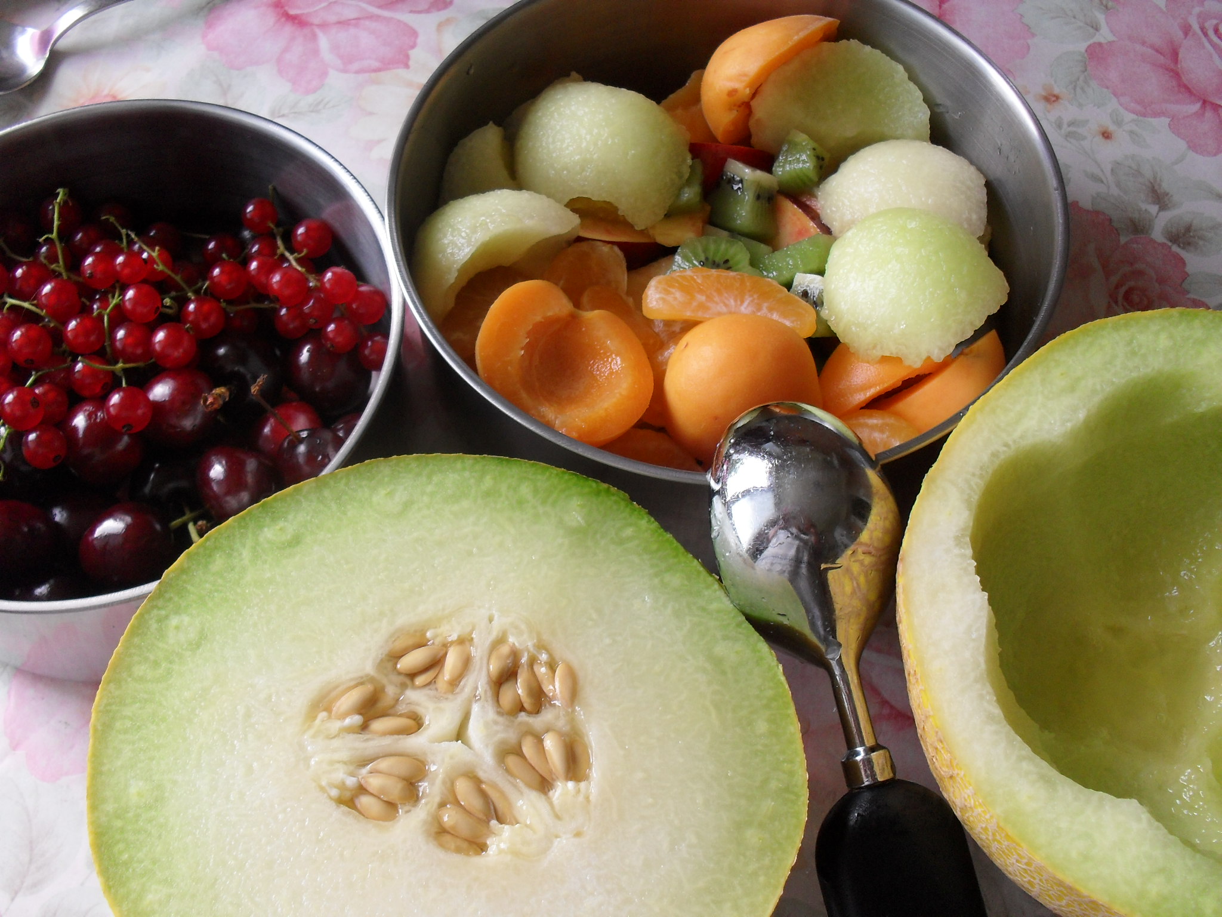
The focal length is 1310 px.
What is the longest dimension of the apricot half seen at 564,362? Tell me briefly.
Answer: It comes to about 4.3 cm.
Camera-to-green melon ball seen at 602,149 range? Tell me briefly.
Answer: 33.3 cm, roughly.
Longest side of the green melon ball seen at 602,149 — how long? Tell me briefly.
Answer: 4.5 cm, roughly.
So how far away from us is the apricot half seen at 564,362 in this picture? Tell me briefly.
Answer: The depth is 31.5 cm.
